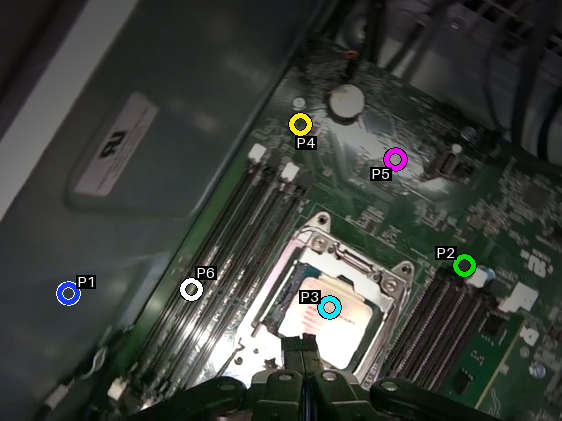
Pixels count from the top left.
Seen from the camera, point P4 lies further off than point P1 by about 0.090 m.
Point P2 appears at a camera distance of 0.181 m.
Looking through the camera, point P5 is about 0.203 m away.
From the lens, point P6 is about 0.200 m away.
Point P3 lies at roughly 0.192 m from the camera.
